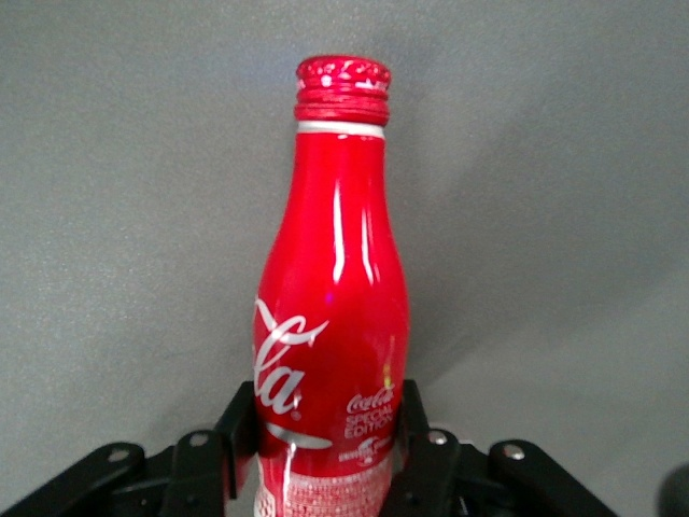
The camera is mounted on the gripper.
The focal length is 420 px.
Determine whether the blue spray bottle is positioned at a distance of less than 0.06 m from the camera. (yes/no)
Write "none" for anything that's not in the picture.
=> none
More than 0.25 m between the camera and point (20, 462)? (yes/no)
=> No.
What's the z-distance of point (108, 72) from the camera, in m? Leave out the unit.
=> 0.139
